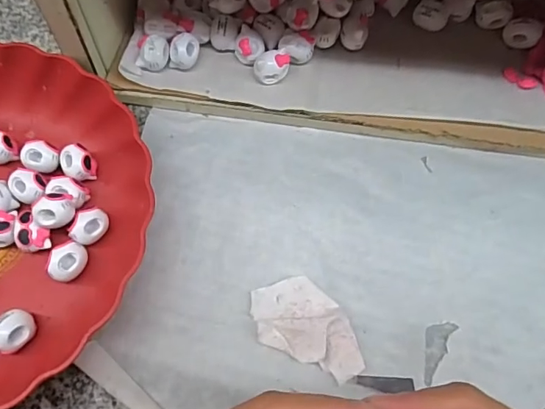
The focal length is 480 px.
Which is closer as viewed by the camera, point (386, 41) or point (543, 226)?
point (543, 226)

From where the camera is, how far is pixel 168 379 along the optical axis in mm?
283

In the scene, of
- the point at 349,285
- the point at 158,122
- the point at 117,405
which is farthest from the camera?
the point at 158,122

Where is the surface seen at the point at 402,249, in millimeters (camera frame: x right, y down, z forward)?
(85, 30, 323)

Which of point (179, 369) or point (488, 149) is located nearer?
point (179, 369)

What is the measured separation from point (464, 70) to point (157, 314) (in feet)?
0.932

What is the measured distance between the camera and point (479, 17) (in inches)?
14.96

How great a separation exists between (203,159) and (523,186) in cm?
22.5

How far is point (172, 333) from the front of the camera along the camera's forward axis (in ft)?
0.956

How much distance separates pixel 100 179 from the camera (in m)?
0.329

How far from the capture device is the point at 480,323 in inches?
12.09

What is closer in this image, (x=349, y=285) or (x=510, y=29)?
(x=349, y=285)

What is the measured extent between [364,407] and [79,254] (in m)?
0.198

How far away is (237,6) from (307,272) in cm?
19.7

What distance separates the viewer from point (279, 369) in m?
0.287

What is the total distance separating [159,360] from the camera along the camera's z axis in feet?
0.938

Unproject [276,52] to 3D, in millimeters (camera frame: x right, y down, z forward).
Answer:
(2, -107, 339)

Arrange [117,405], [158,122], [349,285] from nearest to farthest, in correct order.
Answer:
[117,405], [349,285], [158,122]

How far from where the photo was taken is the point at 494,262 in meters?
0.325

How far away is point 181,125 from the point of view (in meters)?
0.348

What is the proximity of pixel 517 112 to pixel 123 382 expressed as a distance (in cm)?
32.2

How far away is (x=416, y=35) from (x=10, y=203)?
323 mm

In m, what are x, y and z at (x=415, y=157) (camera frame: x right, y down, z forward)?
(0.101, -0.034, 0.349)
